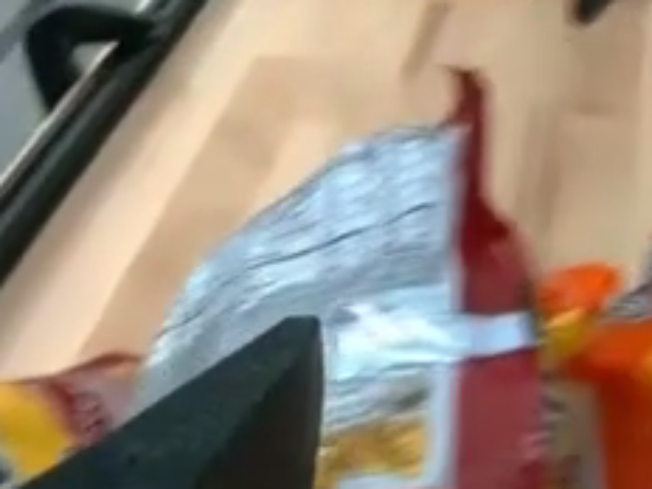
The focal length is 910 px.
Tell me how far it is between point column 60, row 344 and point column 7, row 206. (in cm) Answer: 8.2 centimeters
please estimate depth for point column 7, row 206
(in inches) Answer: 17.2 inches
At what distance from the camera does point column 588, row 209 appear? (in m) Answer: 0.404 meters
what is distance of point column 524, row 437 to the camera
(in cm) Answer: 15.8 centimeters
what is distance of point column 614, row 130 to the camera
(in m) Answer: 0.439 meters
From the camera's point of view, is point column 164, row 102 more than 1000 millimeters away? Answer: no
